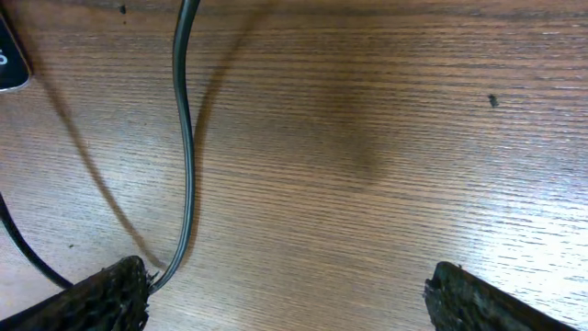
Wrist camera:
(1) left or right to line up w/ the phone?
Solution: left
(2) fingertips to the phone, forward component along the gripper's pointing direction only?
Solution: about 3.3 inches
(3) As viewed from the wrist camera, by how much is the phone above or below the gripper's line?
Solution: up 1.9 inches
